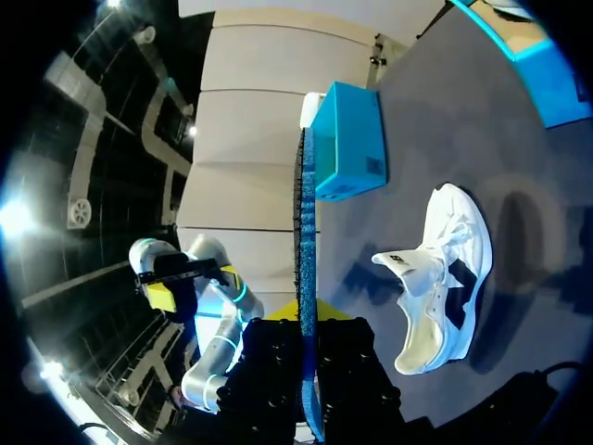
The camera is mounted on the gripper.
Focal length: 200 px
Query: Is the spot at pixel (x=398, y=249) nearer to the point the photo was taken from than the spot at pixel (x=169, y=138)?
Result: Yes
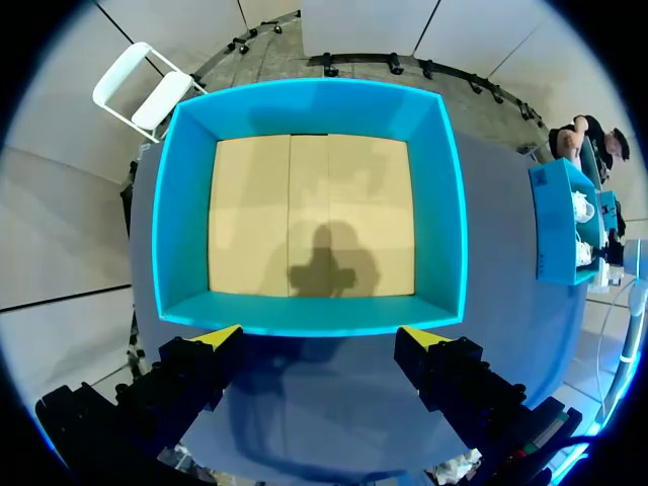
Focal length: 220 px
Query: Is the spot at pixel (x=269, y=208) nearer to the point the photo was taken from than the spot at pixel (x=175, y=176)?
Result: No
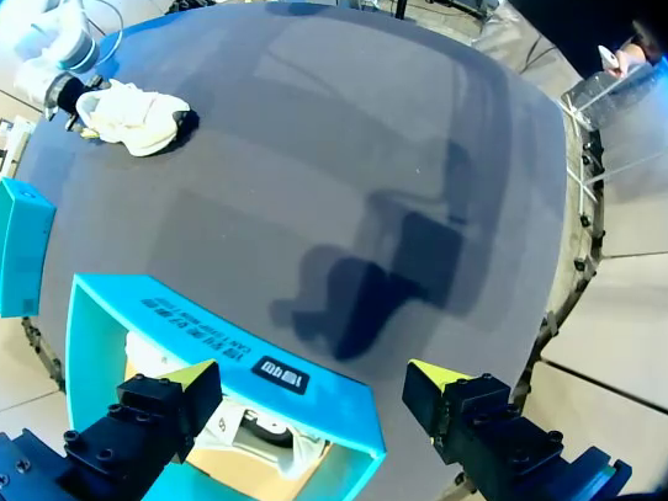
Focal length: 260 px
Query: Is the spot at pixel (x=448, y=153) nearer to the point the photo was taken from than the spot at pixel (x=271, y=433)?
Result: No
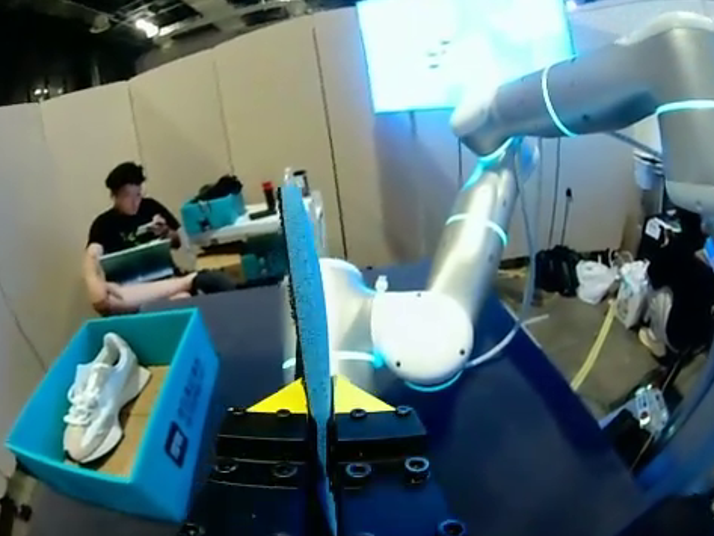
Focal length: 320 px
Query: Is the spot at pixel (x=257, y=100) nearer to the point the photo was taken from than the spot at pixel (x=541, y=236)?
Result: Yes
